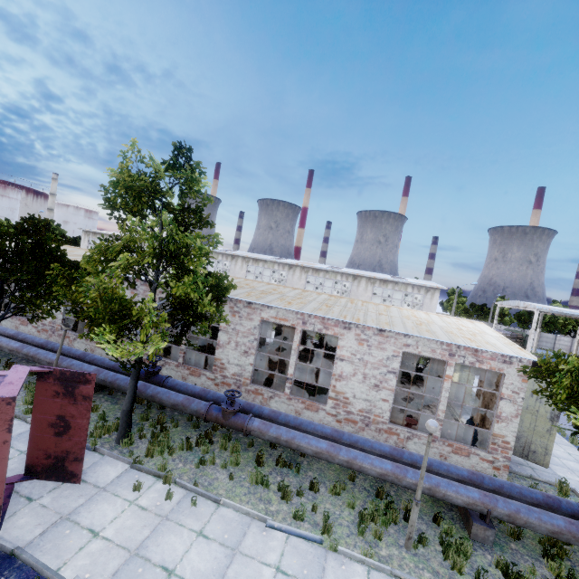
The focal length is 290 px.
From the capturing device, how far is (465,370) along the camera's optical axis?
19188 millimetres

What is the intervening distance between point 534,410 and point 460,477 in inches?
267

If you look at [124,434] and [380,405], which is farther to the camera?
[380,405]

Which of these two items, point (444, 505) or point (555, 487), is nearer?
point (444, 505)

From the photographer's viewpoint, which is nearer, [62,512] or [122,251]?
[62,512]

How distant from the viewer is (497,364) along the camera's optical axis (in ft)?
36.0

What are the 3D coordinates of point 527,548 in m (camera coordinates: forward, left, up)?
(8.27, -6.81, -7.41)

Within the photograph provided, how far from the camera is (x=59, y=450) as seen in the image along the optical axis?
7.59m

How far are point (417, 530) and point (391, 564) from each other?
1.67 metres

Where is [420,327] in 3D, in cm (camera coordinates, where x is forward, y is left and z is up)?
(1290, -582, -171)

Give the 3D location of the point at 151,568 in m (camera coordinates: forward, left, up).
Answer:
(6.04, 2.88, -5.82)

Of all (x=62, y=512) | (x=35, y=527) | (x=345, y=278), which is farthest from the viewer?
(x=345, y=278)

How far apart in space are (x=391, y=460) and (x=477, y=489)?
2.43 metres

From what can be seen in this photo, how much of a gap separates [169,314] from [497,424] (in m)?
12.9

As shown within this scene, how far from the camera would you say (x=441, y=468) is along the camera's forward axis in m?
9.42

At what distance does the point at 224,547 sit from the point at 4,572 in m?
4.17

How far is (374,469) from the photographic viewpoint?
8.93m

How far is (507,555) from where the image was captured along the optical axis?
7938 mm

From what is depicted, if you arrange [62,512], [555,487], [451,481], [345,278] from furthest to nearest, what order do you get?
[345,278], [555,487], [451,481], [62,512]

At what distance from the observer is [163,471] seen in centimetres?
855

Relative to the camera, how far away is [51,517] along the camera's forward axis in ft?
22.0

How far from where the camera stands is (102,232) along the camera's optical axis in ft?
143

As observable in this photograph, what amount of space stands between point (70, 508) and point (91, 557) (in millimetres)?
1597
